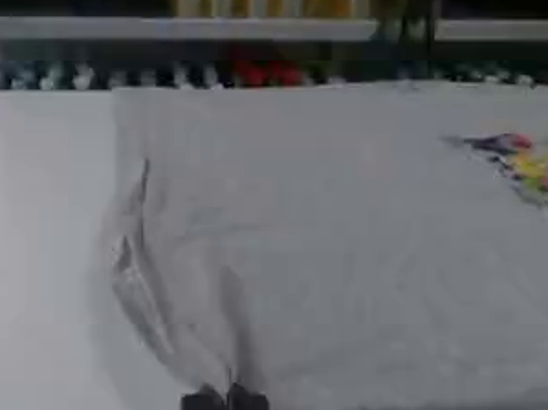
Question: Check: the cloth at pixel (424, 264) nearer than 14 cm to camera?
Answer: No

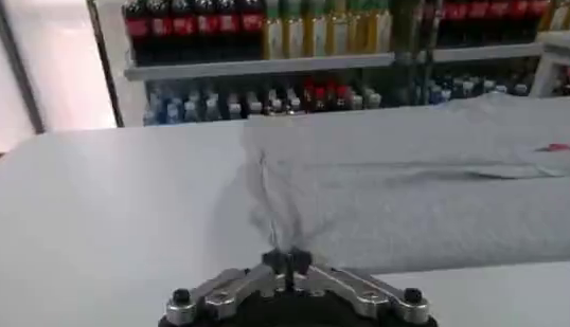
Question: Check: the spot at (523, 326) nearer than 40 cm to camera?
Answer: Yes

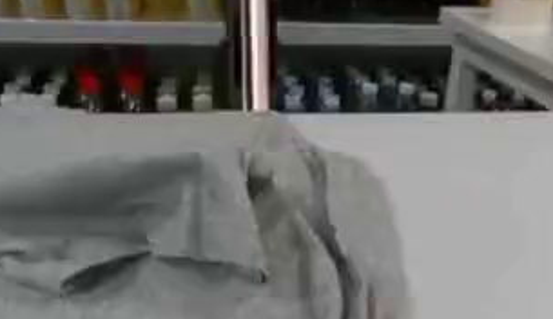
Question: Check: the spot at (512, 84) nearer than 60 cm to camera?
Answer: No

